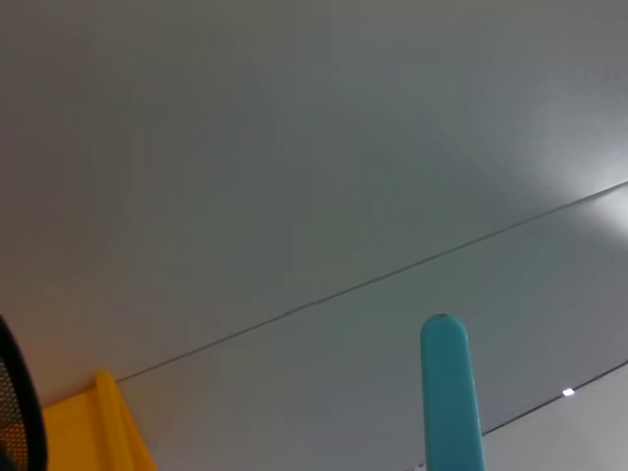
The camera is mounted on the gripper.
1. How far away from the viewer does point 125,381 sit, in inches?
18.6
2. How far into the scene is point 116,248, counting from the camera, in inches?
15.6
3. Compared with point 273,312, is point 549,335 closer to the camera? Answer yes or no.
No.
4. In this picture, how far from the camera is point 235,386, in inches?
21.2
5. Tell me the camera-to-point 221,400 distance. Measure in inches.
21.3
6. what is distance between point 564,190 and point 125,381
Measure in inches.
16.9
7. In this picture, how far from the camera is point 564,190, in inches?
22.5
